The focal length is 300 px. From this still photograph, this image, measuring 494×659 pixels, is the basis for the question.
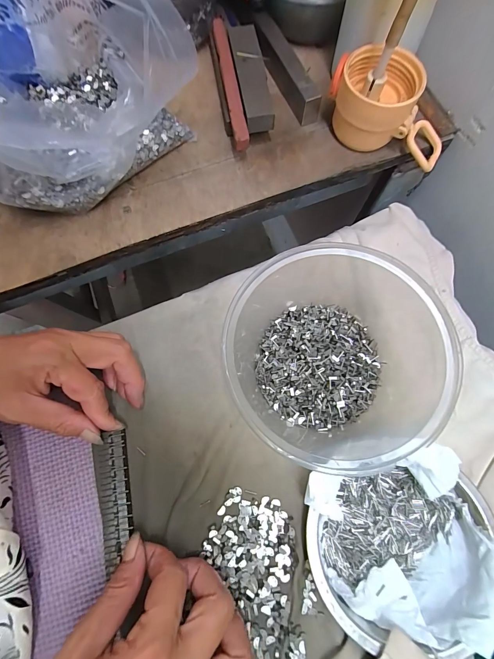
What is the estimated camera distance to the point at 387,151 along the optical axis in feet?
0.893

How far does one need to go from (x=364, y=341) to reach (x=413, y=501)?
12.3 cm

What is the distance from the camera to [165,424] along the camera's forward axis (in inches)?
9.47

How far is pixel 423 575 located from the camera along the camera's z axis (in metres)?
0.209

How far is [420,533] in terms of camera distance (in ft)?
0.712

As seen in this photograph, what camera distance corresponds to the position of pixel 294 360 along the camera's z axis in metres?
0.241

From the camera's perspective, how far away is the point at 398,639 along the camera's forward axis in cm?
17.9

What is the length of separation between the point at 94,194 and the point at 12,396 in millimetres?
166

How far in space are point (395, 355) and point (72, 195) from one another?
0.287 meters

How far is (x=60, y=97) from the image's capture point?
26.3cm

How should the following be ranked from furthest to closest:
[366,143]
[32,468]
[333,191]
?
[333,191]
[366,143]
[32,468]

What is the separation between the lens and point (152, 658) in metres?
0.147

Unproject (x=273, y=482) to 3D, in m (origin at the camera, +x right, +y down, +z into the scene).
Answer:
(0.020, 0.114, 0.226)

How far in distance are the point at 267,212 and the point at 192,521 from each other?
11.38 inches

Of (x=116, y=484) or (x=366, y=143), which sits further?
(x=366, y=143)

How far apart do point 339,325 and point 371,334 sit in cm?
2.6

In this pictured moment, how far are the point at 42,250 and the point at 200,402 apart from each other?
0.184m

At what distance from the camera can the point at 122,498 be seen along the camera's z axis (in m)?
0.217

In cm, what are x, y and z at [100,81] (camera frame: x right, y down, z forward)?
(-12.6, -21.3, 26.0)

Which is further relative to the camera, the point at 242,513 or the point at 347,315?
the point at 347,315

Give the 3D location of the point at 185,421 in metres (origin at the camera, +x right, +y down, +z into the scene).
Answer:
(-0.049, 0.073, 0.240)

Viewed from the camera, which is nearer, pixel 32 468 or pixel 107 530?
pixel 107 530

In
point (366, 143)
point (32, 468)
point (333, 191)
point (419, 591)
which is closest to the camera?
point (419, 591)
